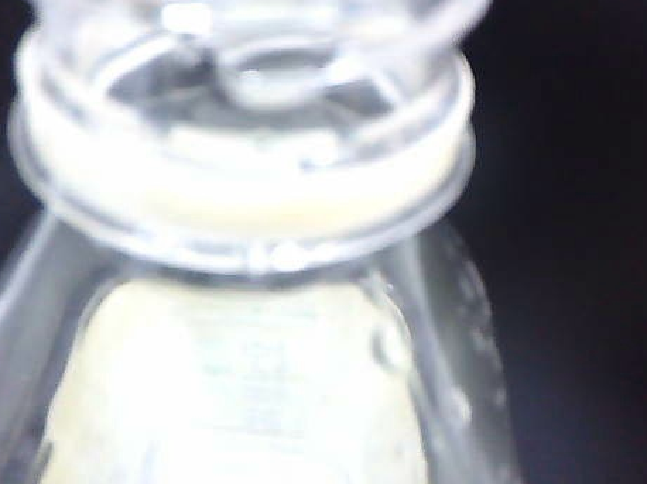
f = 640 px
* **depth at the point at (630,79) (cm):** 17.2
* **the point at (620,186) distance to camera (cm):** 18.7
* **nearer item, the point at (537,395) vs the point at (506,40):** point at (506,40)
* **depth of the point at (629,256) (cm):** 19.6
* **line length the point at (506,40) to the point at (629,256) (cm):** 7.6
